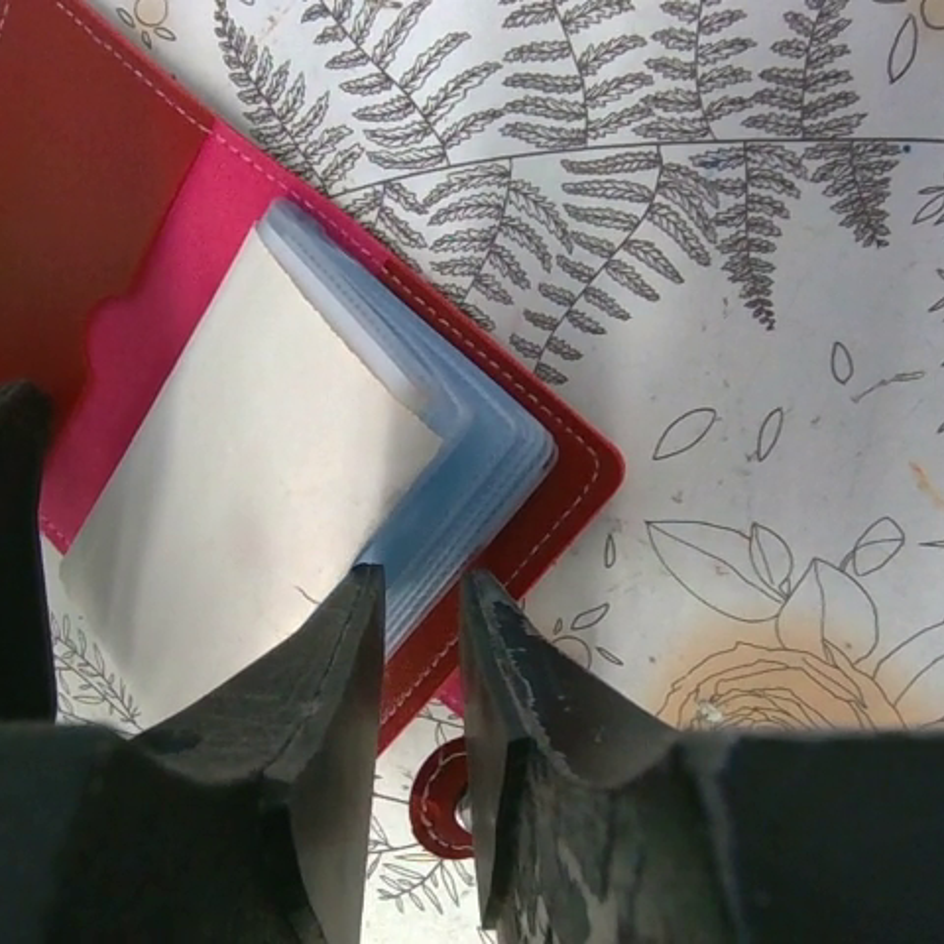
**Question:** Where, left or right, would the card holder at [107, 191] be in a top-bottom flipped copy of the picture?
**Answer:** left

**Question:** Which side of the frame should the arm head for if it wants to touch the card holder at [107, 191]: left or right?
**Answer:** left

